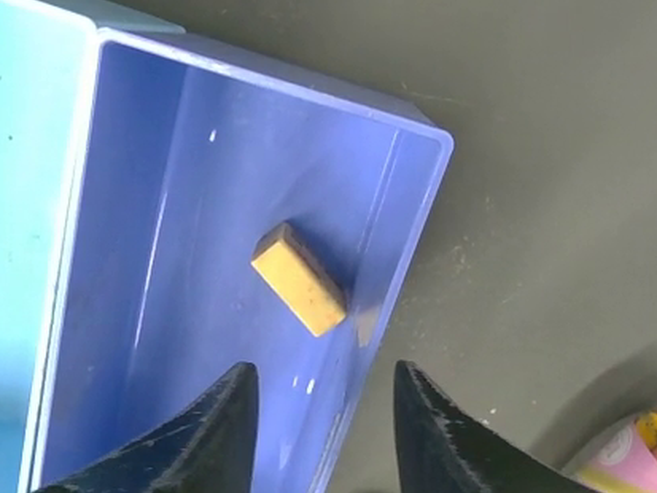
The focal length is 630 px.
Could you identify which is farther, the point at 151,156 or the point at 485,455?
the point at 151,156

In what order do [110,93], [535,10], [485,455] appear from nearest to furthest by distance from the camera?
[485,455]
[110,93]
[535,10]

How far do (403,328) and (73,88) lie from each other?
0.133 meters

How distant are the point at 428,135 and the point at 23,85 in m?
0.139

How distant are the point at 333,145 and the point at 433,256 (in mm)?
50

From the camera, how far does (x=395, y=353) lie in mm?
221

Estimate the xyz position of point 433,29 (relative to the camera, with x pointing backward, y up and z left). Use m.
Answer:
(-0.187, 0.063, -0.031)

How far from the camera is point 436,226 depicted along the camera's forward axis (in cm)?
20.5

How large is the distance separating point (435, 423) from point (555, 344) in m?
0.128

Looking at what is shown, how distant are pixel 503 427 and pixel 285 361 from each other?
0.084 meters

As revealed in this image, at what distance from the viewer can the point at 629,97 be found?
187mm

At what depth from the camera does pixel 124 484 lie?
0.252ft

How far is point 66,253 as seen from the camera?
0.138 meters

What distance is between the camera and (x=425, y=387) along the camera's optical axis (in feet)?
0.401

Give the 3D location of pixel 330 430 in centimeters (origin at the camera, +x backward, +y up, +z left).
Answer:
(-16.5, -4.9, 0.0)

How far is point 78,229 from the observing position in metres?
0.139

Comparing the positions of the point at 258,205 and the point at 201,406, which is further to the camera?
the point at 258,205

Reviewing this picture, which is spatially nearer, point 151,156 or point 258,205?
point 151,156

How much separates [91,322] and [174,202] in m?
0.055

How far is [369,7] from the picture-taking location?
0.187m

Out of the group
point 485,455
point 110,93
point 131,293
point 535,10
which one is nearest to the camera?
point 485,455

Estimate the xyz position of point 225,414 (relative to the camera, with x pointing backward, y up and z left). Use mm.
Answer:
(-106, -29, 18)

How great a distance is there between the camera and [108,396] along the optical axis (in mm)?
207
